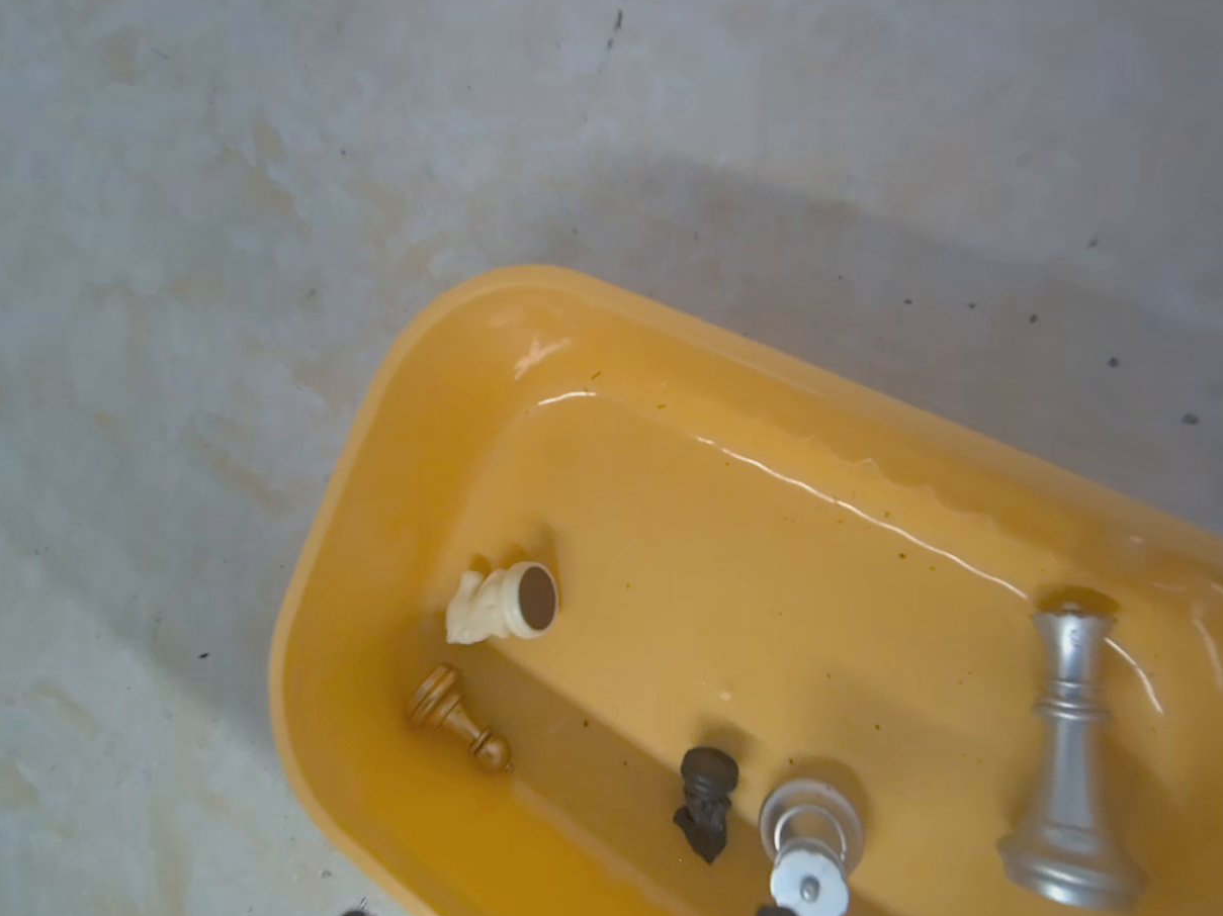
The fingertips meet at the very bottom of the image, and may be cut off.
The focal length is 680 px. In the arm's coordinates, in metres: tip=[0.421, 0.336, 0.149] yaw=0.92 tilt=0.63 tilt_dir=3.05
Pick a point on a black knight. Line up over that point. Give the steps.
Black knight: at (706, 801)
Going straight down, the gripper lands at: (722, 719)
Gap right in the image ≈ -0.003 m
Gap up in the image ≈ -0.021 m
Image right, in the arm's axes = (cos(yaw), sin(yaw)) = (cos(0.92), sin(0.92)) = (0.606, 0.796)
Image up, in the arm's axes = (-sin(yaw), cos(yaw)) = (-0.796, 0.606)
Move = gap right × image right + gap up × image up = -0.003 × (0.606, 0.796) + (-0.021) × (-0.796, 0.606) = (0.015, -0.015) m
Goal = tip + move = (0.421, 0.336) + (0.015, -0.015) = (0.436, 0.321) m
Length of the move = √(0.015² + (-0.015)²) = 0.021 m
Lined up to begin with (within 0.02 m)? 0.021 ≥ 0.02, so no
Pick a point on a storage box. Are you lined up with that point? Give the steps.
Storage box: at (659, 385)
Going straight down, the gripper lands at: (722, 719)
Gap right in the image ≈ -0.020 m
Gap up in the image ≈ 0.103 m
Image right, in the arm's axes = (cos(yaw), sin(yaw)) = (cos(0.92), sin(0.92)) = (0.606, 0.796)
Image up, in the arm's axes = (-sin(yaw), cos(yaw)) = (-0.796, 0.606)
Move = gap right × image right + gap up × image up = -0.020 × (0.606, 0.796) + 0.103 × (-0.796, 0.606) = (-0.094, 0.046) m
Goal = tip + move = (0.421, 0.336) + (-0.094, 0.046) = (0.327, 0.382) m
Length of the move = √((-0.094)² + 0.046²) = 0.105 m
Lined up (within 0.02 m)? 0.105 ≥ 0.02, so no
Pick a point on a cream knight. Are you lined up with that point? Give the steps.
Cream knight: at (500, 605)
Going straight down, the gripper lands at: (722, 719)
Gap right in the image ≈ -0.070 m
Gap up in the image ≈ 0.034 m
Image right, in the arm's axes = (cos(yaw), sin(yaw)) = (cos(0.92), sin(0.92)) = (0.606, 0.796)
Image up, in the arm's axes = (-sin(yaw), cos(yaw)) = (-0.796, 0.606)
Move = gap right × image right + gap up × image up = -0.070 × (0.606, 0.796) + 0.034 × (-0.796, 0.606) = (-0.069, -0.035) m
Goal = tip + move = (0.421, 0.336) + (-0.069, -0.035) = (0.352, 0.301) m
Length of the move = √((-0.069)² + (-0.035)²) = 0.077 m
Lined up (within 0.02 m)? 0.077 ≥ 0.02, so no
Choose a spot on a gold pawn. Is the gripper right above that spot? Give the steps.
Gold pawn: at (452, 715)
Going straight down, the gripper lands at: (722, 719)
Gap right in the image ≈ -0.092 m
Gap up in the image ≈ -0.003 m
Image right, in the arm's axes = (cos(yaw), sin(yaw)) = (cos(0.92), sin(0.92)) = (0.606, 0.796)
Image up, in the arm's axes = (-sin(yaw), cos(yaw)) = (-0.796, 0.606)
Move = gap right × image right + gap up × image up = -0.092 × (0.606, 0.796) + (-0.003) × (-0.796, 0.606) = (-0.053, -0.075) m
Goal = tip + move = (0.421, 0.336) + (-0.053, -0.075) = (0.368, 0.261) m
Length of the move = √((-0.053)² + (-0.075)²) = 0.092 m
Lined up (within 0.02 m)? 0.092 ≥ 0.02, so no
